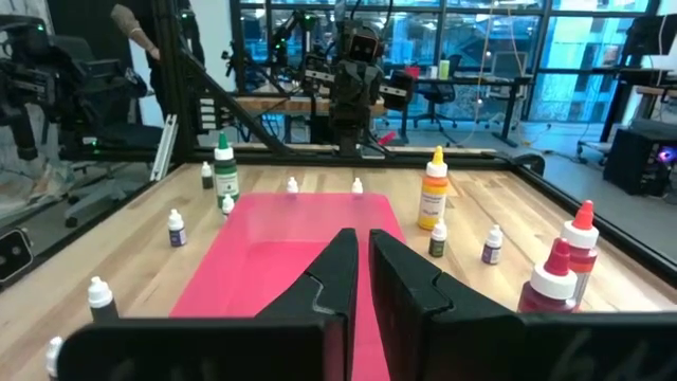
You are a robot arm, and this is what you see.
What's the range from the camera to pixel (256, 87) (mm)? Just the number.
2415
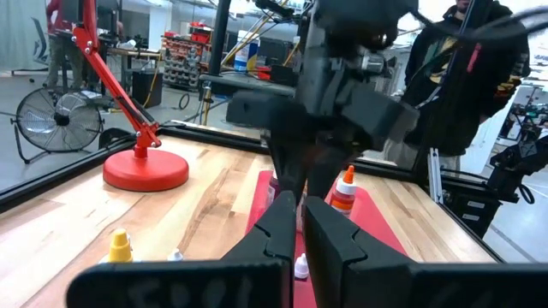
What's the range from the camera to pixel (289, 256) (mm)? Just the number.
61
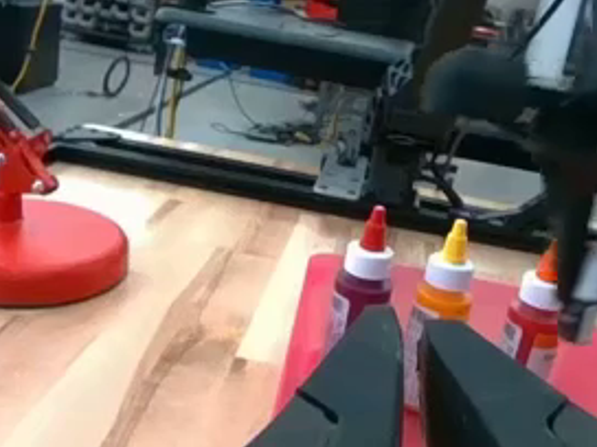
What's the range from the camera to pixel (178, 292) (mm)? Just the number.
531
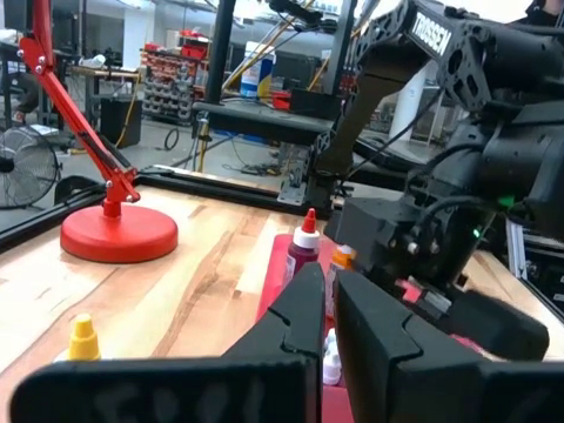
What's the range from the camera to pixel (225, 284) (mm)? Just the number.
500
